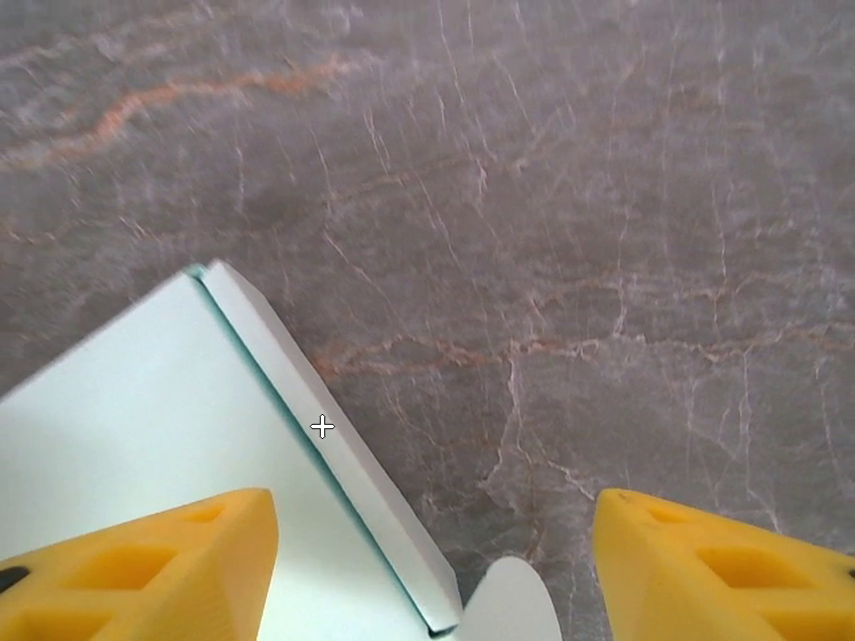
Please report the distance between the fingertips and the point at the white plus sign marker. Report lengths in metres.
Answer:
0.037 m
